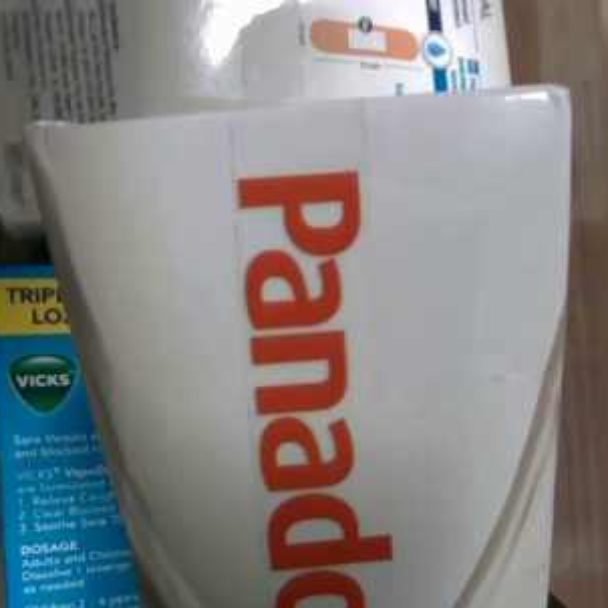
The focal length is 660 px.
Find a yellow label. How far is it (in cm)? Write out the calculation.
Location: (25, 300)
Edge pixels: (29, 278), (29, 335)
Size in pixels = 335 - 278 = 57 px
True size ~ 1.0 cm
Depth = focal length * true size / size in pixels = 660 * 1.0 / 57 = 11.6 cm
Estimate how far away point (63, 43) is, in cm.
11.2
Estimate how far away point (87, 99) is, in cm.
11.4
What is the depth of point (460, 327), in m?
0.06
